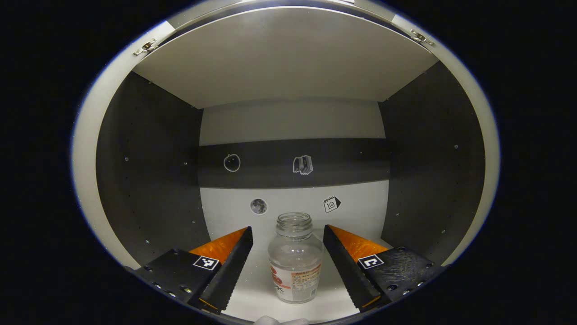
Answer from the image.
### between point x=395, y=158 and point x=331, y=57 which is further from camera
point x=395, y=158

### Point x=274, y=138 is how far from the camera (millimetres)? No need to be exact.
301 millimeters

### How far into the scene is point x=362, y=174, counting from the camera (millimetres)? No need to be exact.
303 millimeters

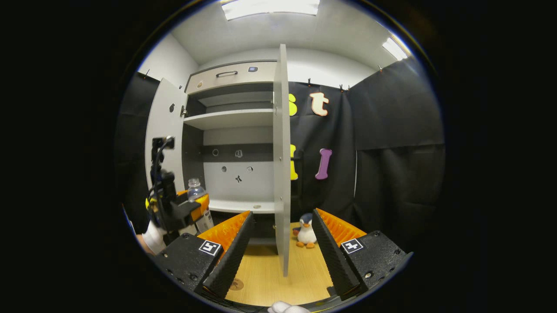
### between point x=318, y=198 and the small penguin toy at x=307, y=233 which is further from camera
point x=318, y=198

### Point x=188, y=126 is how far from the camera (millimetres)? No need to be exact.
539 millimeters

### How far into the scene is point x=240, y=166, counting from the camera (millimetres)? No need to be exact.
757 millimeters

